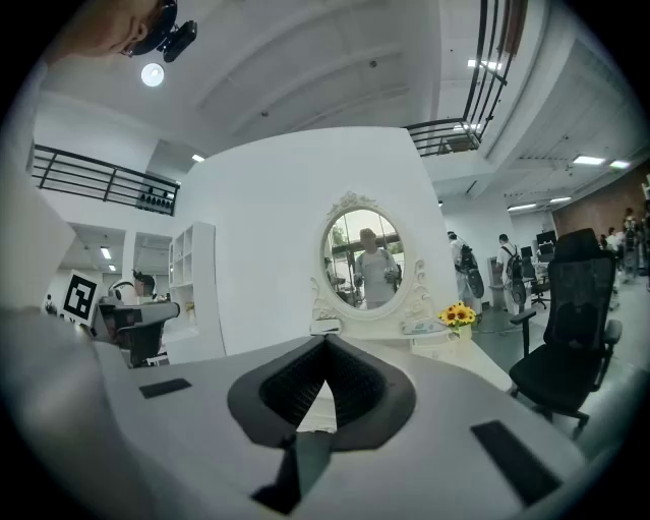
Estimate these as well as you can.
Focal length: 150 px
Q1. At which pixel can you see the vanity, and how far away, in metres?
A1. column 447, row 351, 0.43 metres

